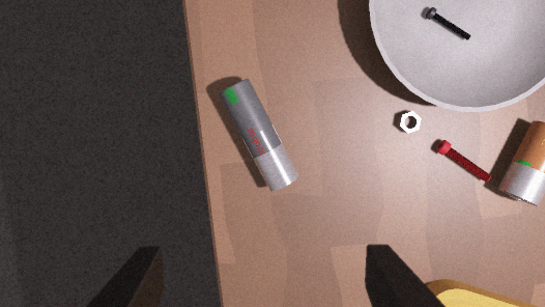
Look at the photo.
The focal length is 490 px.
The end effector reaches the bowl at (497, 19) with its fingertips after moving 15.2cm to the right, 7.5cm up and 18.7cm forward.
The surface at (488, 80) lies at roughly 31.4cm from the camera.
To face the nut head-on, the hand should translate 10.0cm to the right and 0.9cm up.
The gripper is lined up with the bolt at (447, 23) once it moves 11.7cm to the right and 7.3cm up.
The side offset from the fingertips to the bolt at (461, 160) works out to 13.1cm to the right.
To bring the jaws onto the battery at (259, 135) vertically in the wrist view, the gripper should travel 0.7cm up.
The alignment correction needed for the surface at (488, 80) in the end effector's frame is 14.5cm to the right and 3.8cm up.
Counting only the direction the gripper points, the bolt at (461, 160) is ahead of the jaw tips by 17.0cm.
